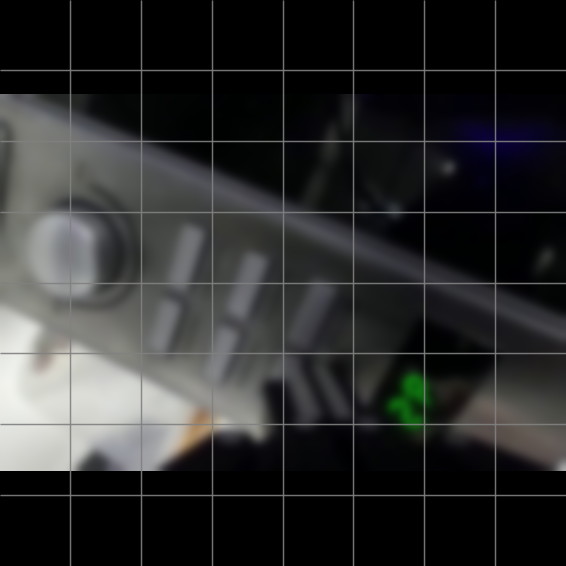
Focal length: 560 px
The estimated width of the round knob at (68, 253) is 3.5 cm.
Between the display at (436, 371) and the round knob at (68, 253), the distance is 12.5 cm.
